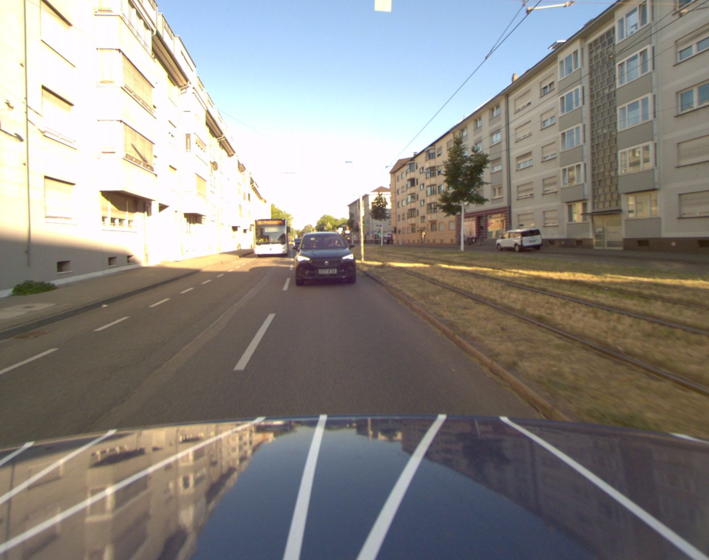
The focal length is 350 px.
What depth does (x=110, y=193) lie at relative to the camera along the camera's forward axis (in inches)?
482

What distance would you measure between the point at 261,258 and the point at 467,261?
14.9m

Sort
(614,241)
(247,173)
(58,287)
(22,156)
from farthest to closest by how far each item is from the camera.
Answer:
(247,173) → (614,241) → (58,287) → (22,156)

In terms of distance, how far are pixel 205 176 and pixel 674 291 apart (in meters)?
25.5

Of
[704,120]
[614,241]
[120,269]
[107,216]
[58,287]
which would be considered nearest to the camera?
[58,287]

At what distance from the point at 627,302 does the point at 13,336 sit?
36.4 ft

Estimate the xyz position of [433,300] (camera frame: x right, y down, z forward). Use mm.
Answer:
(1657, 397, 7886)

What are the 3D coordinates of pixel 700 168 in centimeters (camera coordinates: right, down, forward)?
(1741, -580, 1898)

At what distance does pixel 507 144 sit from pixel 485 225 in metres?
9.16

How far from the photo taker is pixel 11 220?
27.1ft

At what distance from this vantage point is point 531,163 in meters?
32.2

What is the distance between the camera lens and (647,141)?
21000 mm

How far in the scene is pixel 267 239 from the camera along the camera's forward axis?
27136 mm

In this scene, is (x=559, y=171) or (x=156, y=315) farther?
(x=559, y=171)

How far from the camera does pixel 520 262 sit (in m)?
15.7

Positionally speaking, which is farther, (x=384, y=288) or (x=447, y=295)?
(x=384, y=288)

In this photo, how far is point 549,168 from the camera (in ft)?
97.6

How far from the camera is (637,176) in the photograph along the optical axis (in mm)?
21960

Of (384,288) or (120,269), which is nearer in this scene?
(384,288)

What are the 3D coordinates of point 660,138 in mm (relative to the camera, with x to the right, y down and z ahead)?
(17122, -8118, 20674)

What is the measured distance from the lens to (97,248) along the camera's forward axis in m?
12.2

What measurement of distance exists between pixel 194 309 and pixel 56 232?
613cm

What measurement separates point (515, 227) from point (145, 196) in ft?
107
